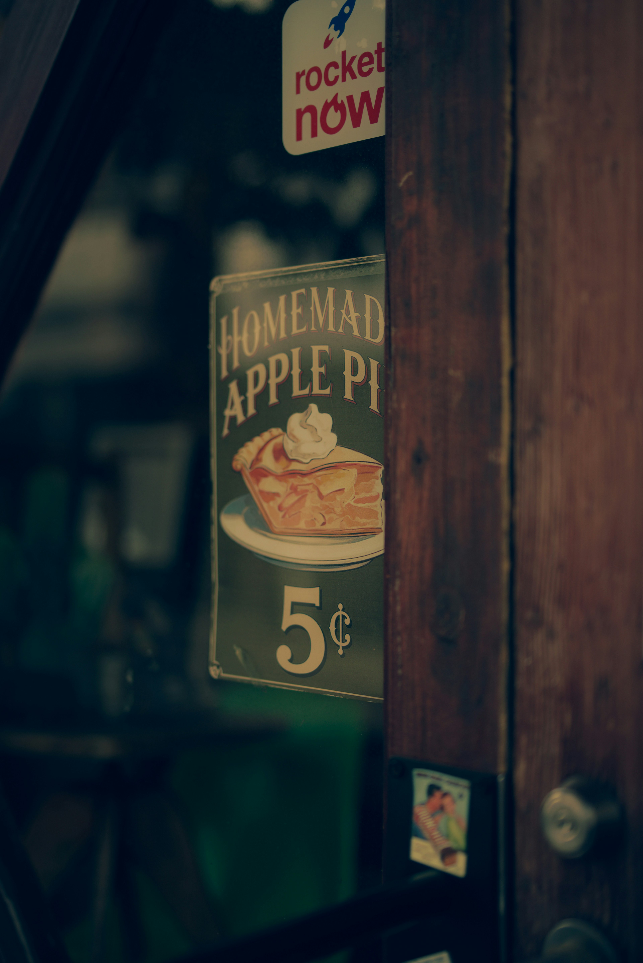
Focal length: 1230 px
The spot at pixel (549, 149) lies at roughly 78 cm from the camera.
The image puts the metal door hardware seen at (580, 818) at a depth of 75 cm.
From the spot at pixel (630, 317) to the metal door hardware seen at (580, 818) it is 31 cm.
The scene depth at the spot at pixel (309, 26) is 107 cm.
